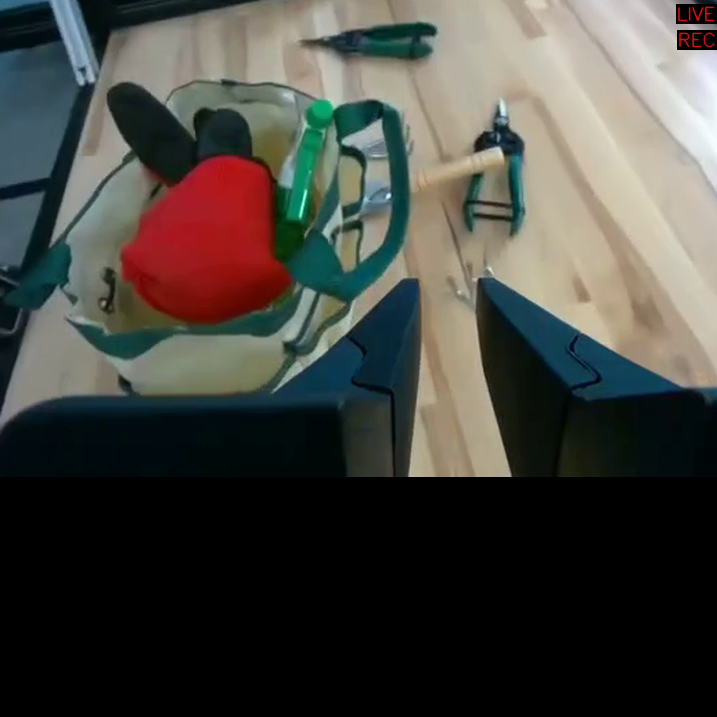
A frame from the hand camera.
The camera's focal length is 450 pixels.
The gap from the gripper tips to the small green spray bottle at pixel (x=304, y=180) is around 17.9 centimetres.
